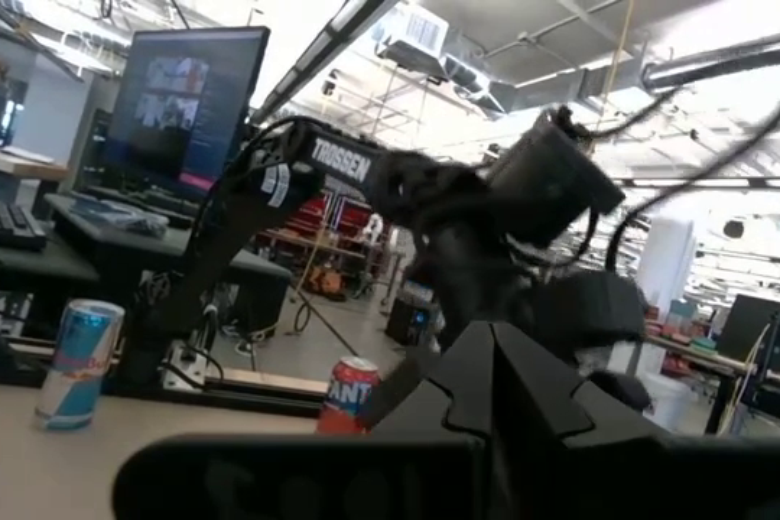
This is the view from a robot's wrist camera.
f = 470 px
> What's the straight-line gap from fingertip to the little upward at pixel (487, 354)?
2.4 cm
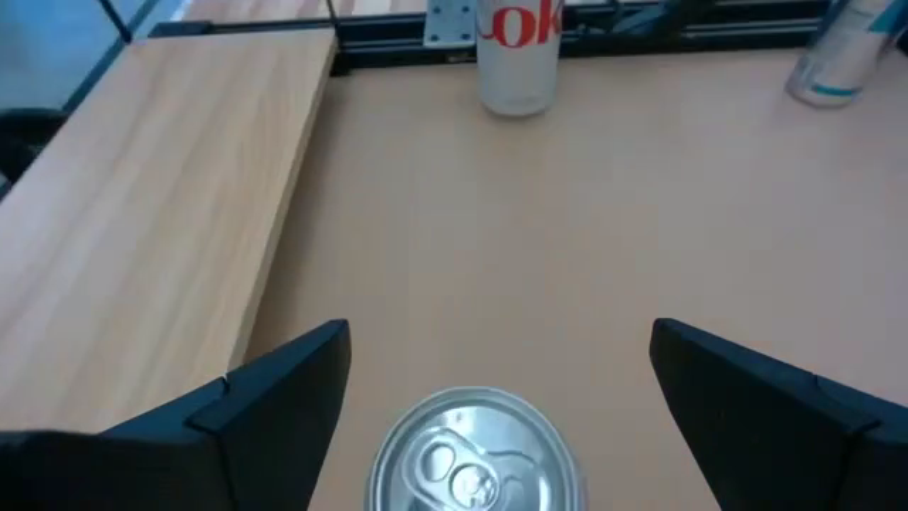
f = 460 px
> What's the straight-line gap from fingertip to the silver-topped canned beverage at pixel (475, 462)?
4.5 cm
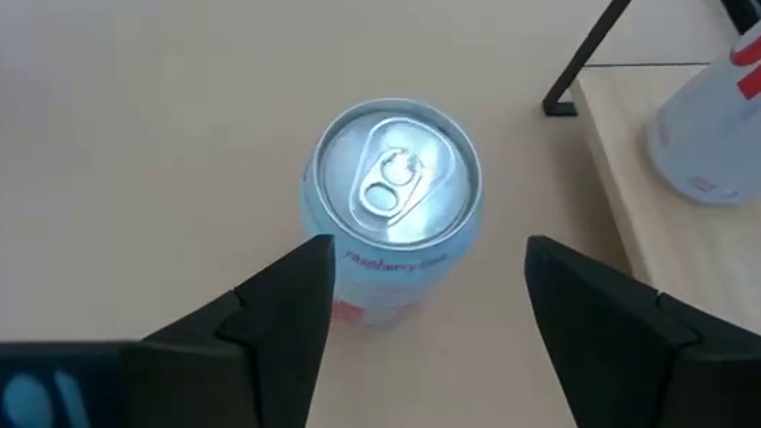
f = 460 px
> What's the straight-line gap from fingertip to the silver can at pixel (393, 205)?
3.2 cm
